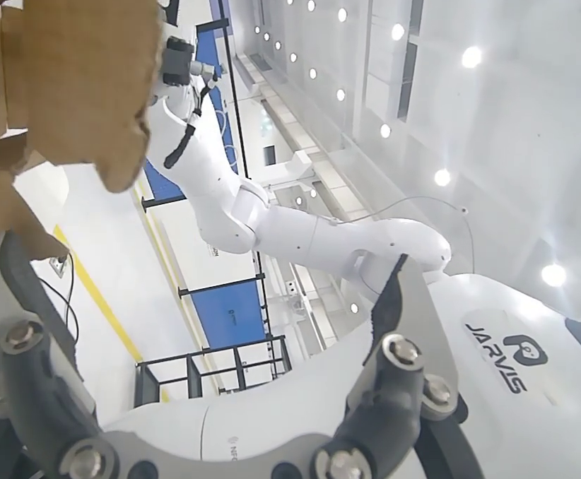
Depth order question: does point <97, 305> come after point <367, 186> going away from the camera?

No

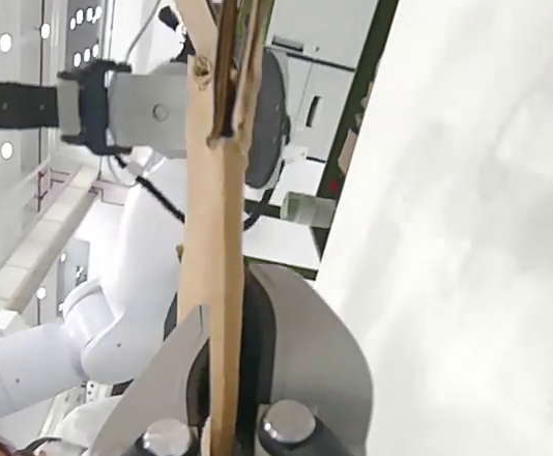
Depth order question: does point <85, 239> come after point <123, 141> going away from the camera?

Yes

